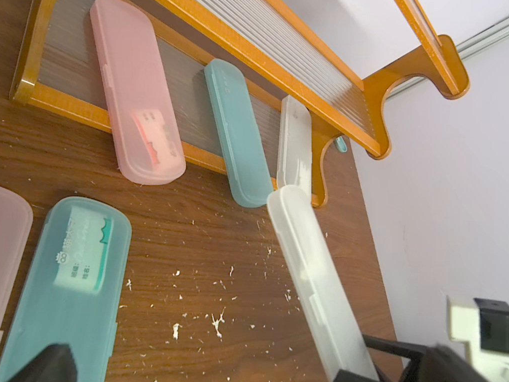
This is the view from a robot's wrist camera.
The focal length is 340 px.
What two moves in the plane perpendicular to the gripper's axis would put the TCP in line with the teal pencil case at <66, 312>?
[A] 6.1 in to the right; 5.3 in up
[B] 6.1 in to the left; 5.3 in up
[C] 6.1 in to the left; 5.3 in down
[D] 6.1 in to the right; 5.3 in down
[C]
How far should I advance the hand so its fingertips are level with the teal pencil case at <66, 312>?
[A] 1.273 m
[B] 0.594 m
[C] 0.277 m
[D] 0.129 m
[D]
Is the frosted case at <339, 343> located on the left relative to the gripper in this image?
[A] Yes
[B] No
[B]
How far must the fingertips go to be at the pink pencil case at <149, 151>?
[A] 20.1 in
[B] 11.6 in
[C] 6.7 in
[B]
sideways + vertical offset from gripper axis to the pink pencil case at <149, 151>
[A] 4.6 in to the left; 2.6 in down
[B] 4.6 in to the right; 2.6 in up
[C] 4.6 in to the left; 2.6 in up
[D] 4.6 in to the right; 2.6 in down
[A]
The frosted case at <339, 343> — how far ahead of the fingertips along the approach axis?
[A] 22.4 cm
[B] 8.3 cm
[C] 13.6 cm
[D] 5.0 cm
[C]
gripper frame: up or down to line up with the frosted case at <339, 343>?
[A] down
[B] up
[A]
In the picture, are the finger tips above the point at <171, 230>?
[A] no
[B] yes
[A]
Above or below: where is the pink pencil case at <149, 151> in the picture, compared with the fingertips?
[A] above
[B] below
[A]
